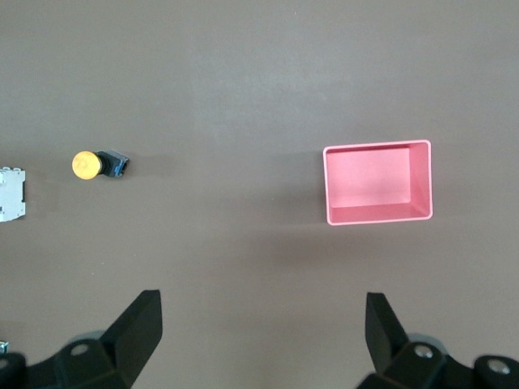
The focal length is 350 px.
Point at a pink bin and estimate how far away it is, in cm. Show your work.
Pixel: (379, 182)
Endpoints: (326, 186), (430, 179)
Size in the image = √((430 − 326)² + (186 − 179)²) = 104 px
Real size ≈ 15.2 cm
Depth = focal length × real size ÷ size in the image = 350 × 15.2 ÷ 104 = 51.2 cm
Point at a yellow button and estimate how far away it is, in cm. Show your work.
Pixel: (86, 164)
Endpoints: (76, 155), (95, 175)
Size in the image = √((95 − 76)² + (175 − 155)²) = 28 px
Real size ≈ 3.9 cm
Depth = focal length × real size ÷ size in the image = 350 × 3.9 ÷ 28 = 48.8 cm
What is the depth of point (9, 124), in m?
0.55
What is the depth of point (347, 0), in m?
0.51
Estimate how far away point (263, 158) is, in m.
0.55
